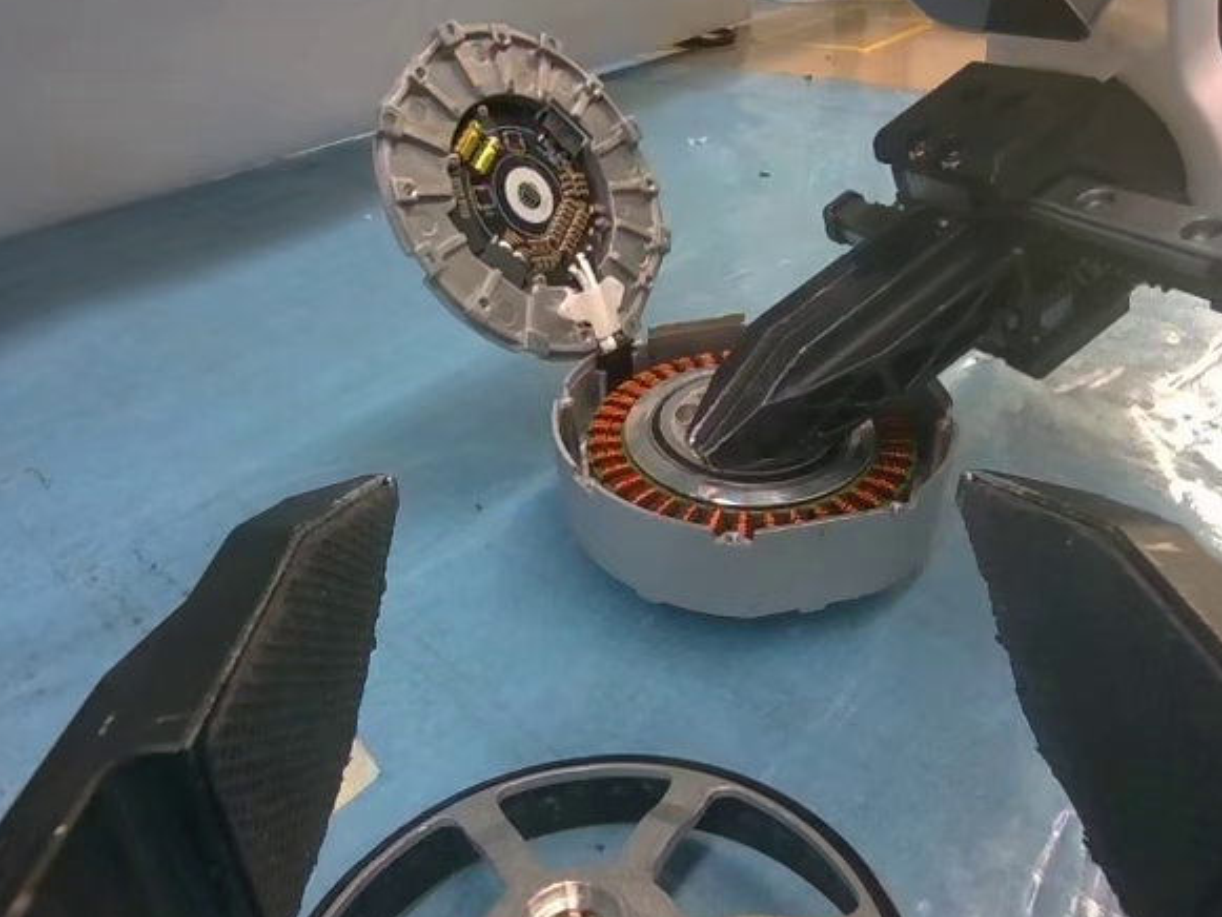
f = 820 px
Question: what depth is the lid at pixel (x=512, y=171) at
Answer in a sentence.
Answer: Seen from the camera, the lid at pixel (x=512, y=171) lies at a depth of 22.4 cm.

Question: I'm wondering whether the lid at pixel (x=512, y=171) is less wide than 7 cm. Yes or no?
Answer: no

